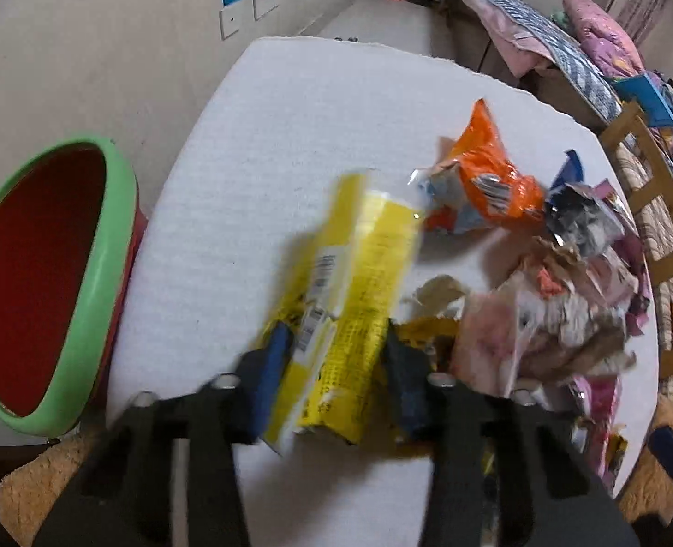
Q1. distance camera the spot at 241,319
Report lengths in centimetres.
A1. Approximately 13.6 centimeters

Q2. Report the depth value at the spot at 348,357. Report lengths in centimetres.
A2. Approximately 9.9 centimeters

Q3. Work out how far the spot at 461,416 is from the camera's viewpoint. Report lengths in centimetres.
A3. Approximately 6.2 centimeters

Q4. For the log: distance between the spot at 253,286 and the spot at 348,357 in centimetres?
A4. Approximately 6.9 centimeters

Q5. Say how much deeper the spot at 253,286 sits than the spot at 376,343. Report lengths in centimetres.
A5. Approximately 4.2 centimeters

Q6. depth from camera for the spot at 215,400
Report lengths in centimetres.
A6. Approximately 6.8 centimeters

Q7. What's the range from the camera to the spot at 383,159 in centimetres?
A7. Approximately 18.0 centimeters

